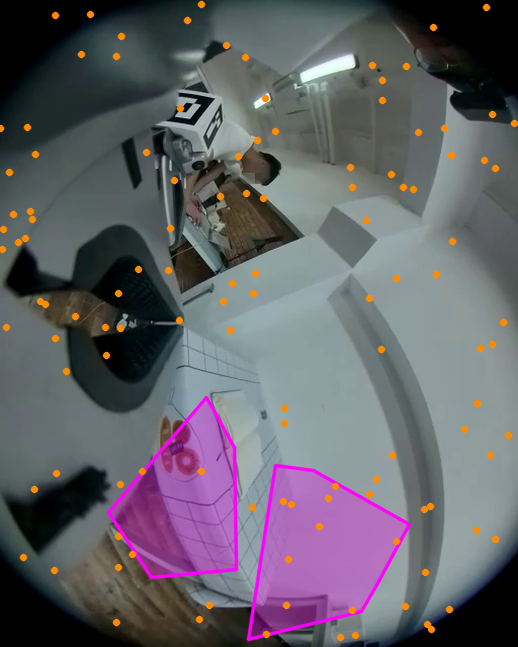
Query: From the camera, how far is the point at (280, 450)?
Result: 66.1 cm
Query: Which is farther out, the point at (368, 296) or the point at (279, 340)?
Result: The point at (279, 340)
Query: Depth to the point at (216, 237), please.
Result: 105.9 cm
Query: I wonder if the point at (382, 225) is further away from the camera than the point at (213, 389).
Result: Yes
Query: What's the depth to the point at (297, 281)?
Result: 80.3 cm
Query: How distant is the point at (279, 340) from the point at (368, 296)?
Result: 55.1 cm
